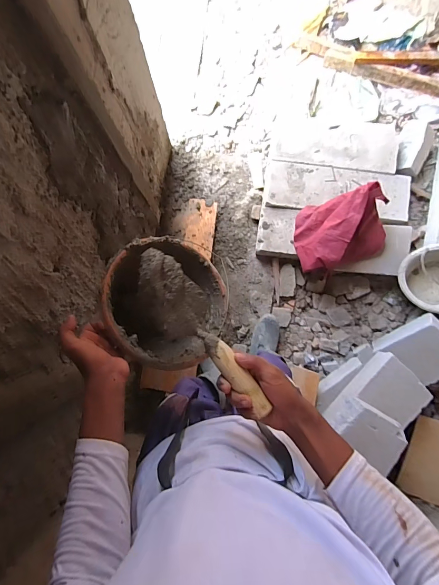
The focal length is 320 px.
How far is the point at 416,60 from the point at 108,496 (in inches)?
76.05

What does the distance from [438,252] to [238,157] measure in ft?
3.106

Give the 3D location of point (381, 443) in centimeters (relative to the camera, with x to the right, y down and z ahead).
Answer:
(51.4, 48.2, 113.3)

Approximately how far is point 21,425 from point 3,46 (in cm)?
64.6

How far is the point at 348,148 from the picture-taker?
139.8cm

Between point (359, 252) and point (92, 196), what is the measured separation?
1.123 meters

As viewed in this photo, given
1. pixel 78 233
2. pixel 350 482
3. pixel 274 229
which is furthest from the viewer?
pixel 274 229

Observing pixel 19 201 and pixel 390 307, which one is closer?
pixel 19 201

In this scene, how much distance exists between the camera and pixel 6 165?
17.51 inches

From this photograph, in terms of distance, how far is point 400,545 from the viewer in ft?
1.343

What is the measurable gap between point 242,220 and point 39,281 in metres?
1.062

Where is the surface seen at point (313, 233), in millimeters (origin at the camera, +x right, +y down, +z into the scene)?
(361, -238, 1294)

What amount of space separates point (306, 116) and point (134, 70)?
2.915 ft

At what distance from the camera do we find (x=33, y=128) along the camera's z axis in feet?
1.618

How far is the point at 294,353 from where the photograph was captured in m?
1.508

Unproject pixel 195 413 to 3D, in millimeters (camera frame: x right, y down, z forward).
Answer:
(-51, 232, 637)

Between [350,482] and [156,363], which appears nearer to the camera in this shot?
[350,482]

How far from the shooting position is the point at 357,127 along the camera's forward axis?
1.386 meters

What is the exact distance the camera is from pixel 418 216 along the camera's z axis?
1.529 m

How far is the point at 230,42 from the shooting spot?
5.098 ft

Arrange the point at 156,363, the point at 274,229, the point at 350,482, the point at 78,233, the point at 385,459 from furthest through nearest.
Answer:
the point at 274,229 > the point at 385,459 > the point at 78,233 > the point at 156,363 > the point at 350,482

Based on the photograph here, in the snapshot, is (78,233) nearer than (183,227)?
Yes

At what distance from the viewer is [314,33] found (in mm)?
1514
